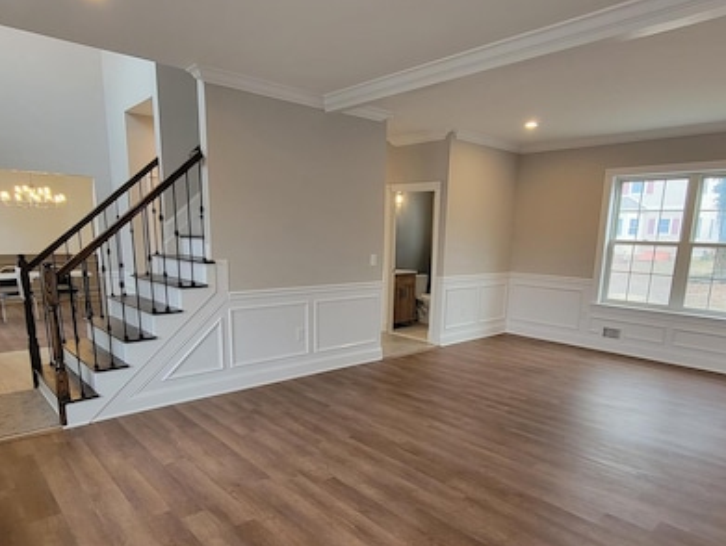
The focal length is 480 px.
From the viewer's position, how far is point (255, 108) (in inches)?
172

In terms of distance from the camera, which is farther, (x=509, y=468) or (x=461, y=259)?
(x=461, y=259)

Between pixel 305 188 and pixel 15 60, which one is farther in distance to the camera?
pixel 15 60

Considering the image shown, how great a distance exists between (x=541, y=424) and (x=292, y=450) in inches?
75.8

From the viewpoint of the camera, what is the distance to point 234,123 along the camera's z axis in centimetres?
425

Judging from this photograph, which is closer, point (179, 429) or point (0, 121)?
point (179, 429)

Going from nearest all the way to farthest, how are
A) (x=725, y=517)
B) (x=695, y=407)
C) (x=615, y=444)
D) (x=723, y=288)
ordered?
(x=725, y=517)
(x=615, y=444)
(x=695, y=407)
(x=723, y=288)

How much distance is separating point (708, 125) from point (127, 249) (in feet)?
22.0

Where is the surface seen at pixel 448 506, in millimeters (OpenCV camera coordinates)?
(462, 1270, 2457)

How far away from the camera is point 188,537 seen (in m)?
2.16

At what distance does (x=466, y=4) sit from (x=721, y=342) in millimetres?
4714

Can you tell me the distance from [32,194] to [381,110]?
237 inches

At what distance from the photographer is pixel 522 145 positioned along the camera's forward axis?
6.82m

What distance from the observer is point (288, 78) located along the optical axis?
422 centimetres

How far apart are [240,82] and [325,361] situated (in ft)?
8.73

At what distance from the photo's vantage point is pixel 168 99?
16.4 feet

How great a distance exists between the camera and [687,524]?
7.57 feet

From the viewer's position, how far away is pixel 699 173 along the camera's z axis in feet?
18.0

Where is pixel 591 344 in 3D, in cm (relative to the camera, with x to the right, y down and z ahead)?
(302, 98, 626)

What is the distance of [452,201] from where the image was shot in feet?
20.2

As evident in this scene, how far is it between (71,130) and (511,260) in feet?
20.3

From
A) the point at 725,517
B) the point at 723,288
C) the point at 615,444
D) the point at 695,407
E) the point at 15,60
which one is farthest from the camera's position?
the point at 15,60

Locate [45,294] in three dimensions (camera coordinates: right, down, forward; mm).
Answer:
(-2274, 180, 3510)
